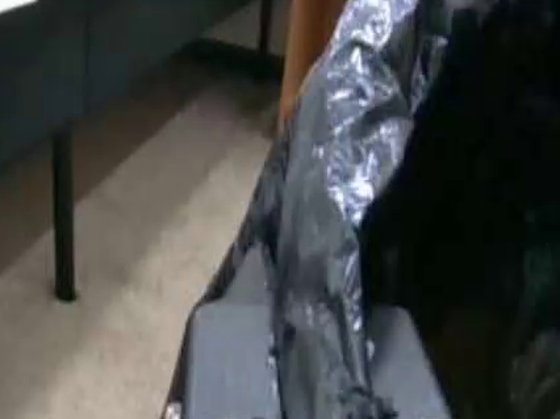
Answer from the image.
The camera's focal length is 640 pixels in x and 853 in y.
### depth from camera for pixel x=433, y=65
Roughly is fine.
16 cm

### How far from the camera would you say pixel x=536, y=16 is? Roughly is fine.
18 cm

### What's the range from the camera to pixel x=66, y=372? Roughly is fine.
69 cm

### Tell me the distance between the camera and pixel x=318, y=118. Roughly is fine.
13 cm

### Find the distance between pixel x=108, y=158 and pixel x=12, y=283. Roughly is fine.
38 cm

### What is the distance between the camera and pixel x=108, y=158? Roughly is fine.
116 cm

### So how far away from us is pixel x=12, y=283 in this picture? Roughly is fine.
80 cm

